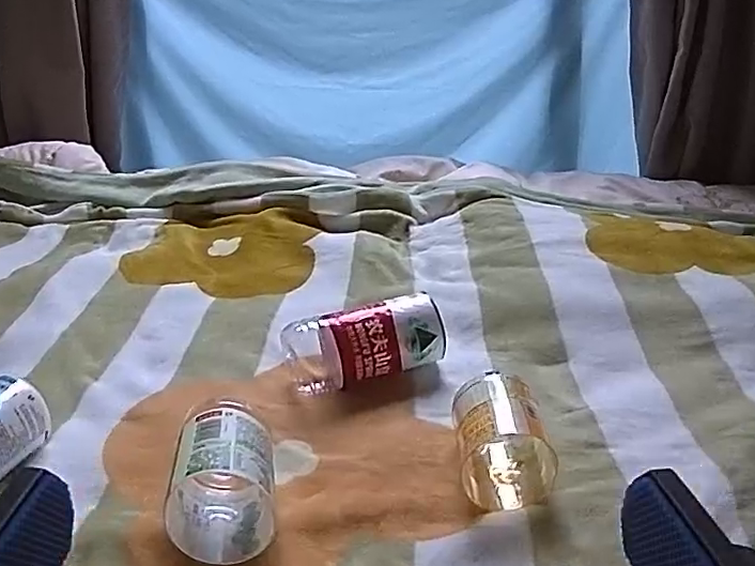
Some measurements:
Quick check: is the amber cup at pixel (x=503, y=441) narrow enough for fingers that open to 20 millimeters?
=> No.
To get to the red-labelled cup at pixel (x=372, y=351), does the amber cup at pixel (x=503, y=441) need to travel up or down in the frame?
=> Up.
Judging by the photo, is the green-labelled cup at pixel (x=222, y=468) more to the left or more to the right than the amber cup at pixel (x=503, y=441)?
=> Left.
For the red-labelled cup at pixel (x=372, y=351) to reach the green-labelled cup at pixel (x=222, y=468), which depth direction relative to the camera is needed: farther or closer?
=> Closer.
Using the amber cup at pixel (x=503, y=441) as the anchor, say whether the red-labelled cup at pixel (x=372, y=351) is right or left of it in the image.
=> Left.
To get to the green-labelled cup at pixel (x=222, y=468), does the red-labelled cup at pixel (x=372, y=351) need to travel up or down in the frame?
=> Down.
